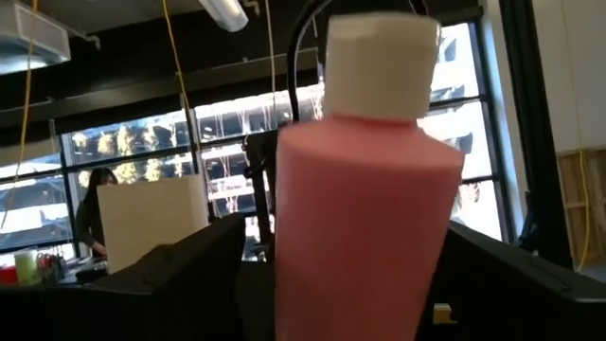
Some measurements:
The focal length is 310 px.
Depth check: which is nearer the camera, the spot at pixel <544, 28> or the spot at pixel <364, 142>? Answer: spot at pixel <364, 142>
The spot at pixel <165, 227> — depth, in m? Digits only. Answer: 0.47
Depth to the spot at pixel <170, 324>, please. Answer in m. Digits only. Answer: 0.06
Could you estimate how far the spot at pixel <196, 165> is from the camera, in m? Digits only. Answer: 3.32
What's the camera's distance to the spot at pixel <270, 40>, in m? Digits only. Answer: 2.94
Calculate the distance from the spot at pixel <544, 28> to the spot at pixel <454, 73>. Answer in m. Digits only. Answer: 0.79
